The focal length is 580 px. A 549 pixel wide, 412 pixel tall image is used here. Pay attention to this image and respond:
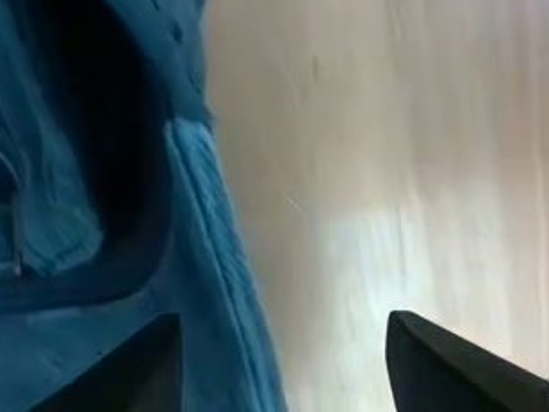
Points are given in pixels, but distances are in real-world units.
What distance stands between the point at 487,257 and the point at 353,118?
4.7 centimetres

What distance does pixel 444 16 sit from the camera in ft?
0.406

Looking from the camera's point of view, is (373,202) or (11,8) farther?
(373,202)

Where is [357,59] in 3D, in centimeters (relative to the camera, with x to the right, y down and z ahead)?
(1.8, -3.2, 13.0)

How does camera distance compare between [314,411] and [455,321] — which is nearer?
[455,321]

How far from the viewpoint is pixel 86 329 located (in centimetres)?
13.6

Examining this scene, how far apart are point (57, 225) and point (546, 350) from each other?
12.5 centimetres

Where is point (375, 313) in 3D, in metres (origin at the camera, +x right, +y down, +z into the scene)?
(0.027, 0.029, 0.155)

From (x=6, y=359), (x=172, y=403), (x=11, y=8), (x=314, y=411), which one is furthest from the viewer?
(x=314, y=411)

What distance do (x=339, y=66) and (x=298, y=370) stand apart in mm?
87

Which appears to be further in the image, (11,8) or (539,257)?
(539,257)

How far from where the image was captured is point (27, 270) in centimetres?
13.5

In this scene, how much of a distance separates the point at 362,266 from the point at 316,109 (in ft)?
0.139

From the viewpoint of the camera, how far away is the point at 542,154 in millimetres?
131

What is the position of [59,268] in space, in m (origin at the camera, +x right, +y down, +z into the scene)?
(-0.051, 0.015, 0.133)

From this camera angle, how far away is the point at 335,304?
15.6 cm

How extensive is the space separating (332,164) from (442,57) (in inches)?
1.32

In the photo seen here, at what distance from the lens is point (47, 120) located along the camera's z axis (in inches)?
4.84

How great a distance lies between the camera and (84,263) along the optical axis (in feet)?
0.433

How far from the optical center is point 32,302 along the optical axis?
0.445 feet

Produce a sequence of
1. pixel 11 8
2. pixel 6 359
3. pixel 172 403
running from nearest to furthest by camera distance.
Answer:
1. pixel 172 403
2. pixel 11 8
3. pixel 6 359

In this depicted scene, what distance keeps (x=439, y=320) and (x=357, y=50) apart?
7.2cm

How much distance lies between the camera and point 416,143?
135mm
